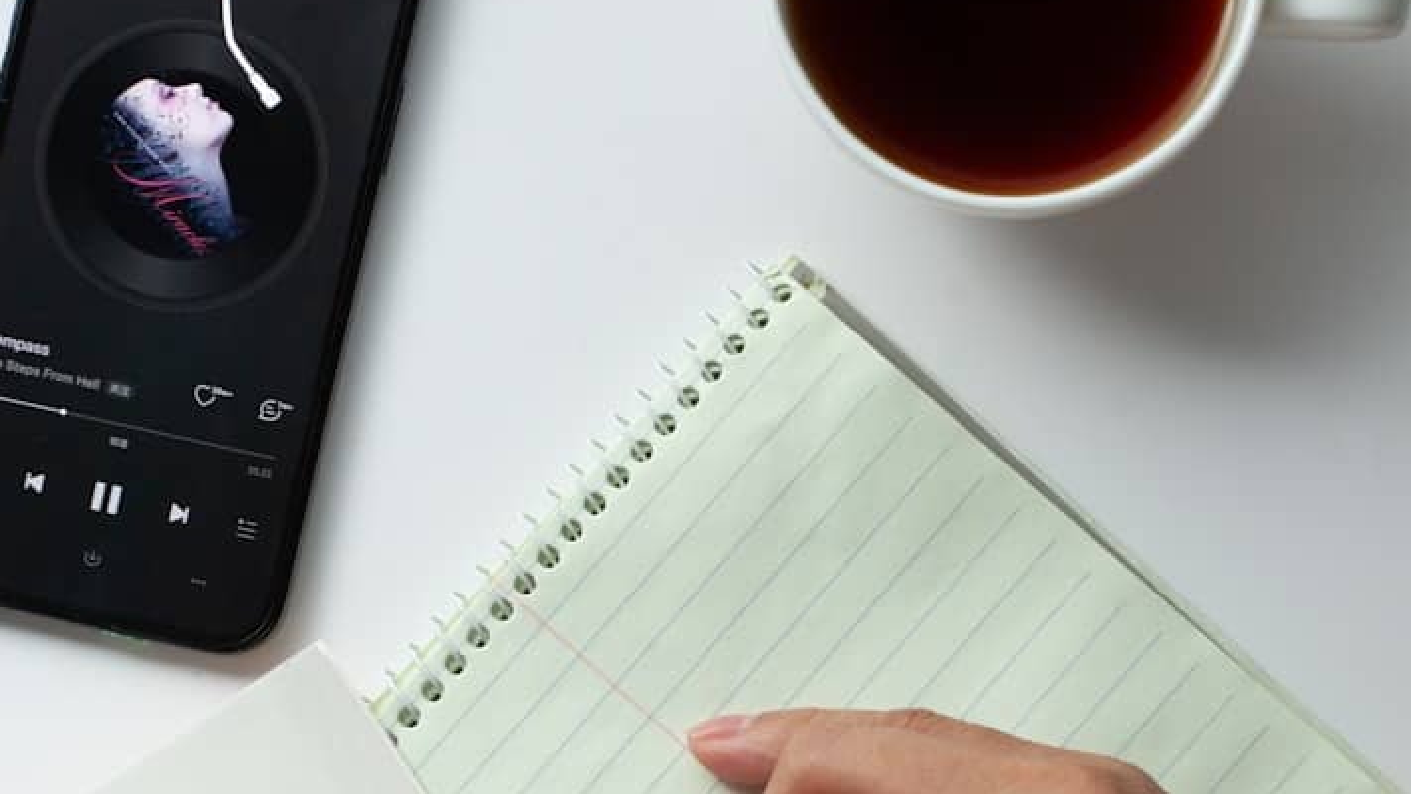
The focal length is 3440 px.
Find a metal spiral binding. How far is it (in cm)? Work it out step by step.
Pixel: (574, 513)
Opposite edges: (389, 733), (788, 274)
Span in pixels = sqrt((788 - 389)^2 + (733 - 274)^2) = 608 px
Actual span: about 11.4 cm
Distance = focal length * actual span / span in pixels = 3440 * 11.4 / 608 = 64.5 cm
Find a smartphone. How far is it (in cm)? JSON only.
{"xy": [167, 231], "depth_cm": 65.2}
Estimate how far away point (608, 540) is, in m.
0.646
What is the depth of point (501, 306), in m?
0.655
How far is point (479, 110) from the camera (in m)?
0.655
